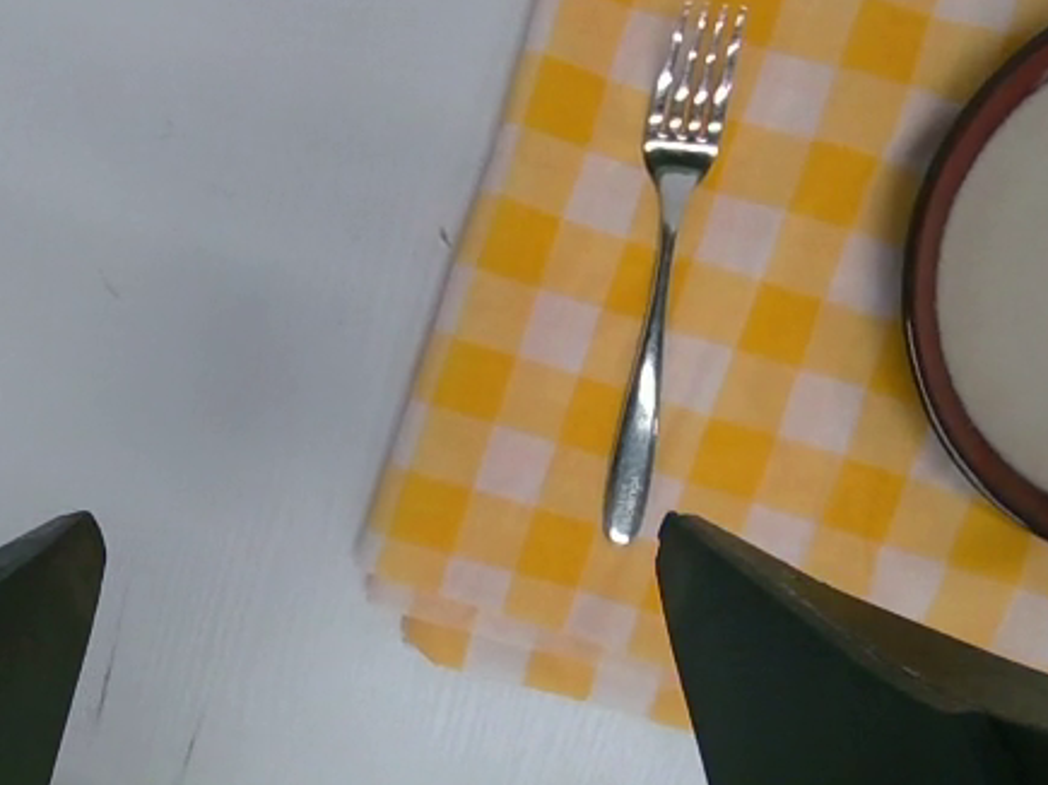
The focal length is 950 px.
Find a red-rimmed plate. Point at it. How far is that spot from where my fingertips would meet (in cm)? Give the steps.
Where the fingertips would meet: at (375, 535), depth ≈ 14.9 cm
Red-rimmed plate: at (1032, 225), depth ≈ 32.1 cm
Ahead = object depth − fingertip depth = 32.1 − 14.9 = 17.2 cm
Right of the fingertips ≈ 22.4 cm
Down from the fingertips ≈ -8.6 cm
Distance = √(ahead² + right² + down²) = √(17.2² + 22.4² + (-8.6)²) = 29.5 cm
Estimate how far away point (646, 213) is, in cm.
33.8
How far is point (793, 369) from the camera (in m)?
0.340
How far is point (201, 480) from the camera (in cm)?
36.7
